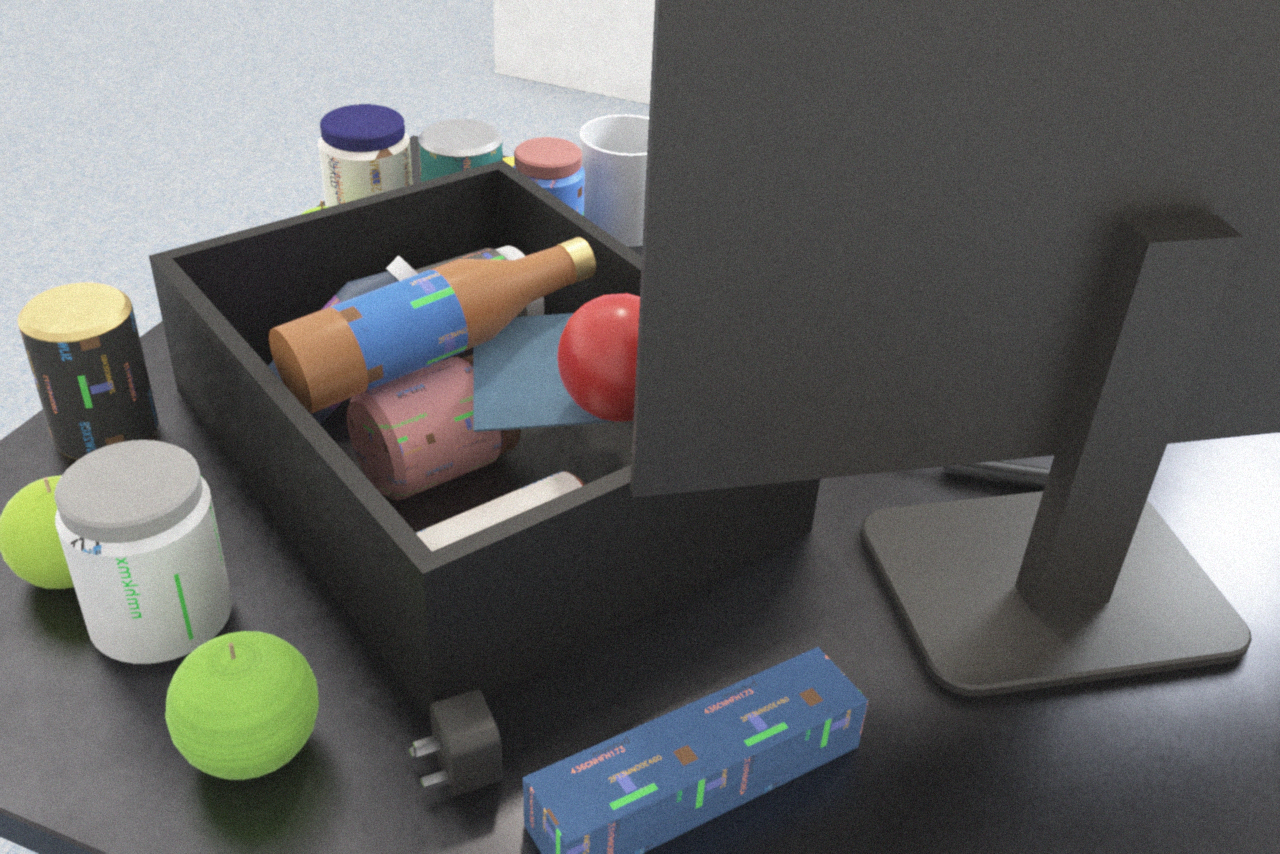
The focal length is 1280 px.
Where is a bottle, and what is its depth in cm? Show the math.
Pixel: (415, 322)
Edges: (279, 375), (593, 258)
Size in the image = sqrt((593 - 279)**2 + (375 - 258)**2) = 335 px
True size ~ 23.5 cm
Distance = focal length * true size / size in the image = 1280 * 23.5 / 335 = 89.8 cm
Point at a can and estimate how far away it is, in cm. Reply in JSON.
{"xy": [88, 367], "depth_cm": 87.4}
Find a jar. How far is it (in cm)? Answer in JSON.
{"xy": [143, 550], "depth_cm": 71.8}
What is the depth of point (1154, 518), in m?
0.909
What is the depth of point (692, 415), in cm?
70.7
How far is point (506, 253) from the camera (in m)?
1.029
